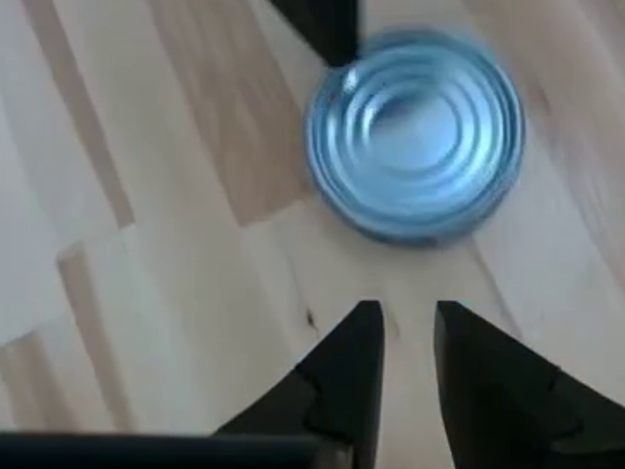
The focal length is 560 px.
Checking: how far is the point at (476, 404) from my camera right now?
The point at (476, 404) sits about 7.7 cm away.
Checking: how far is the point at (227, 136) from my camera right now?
The point at (227, 136) sits about 26.1 cm away.
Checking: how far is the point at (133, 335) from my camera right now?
The point at (133, 335) sits about 25.8 cm away.
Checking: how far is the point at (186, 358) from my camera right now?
The point at (186, 358) sits about 25.1 cm away.
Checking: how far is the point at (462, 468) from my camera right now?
The point at (462, 468) sits about 8.5 cm away.
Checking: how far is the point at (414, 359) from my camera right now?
The point at (414, 359) sits about 23.0 cm away.
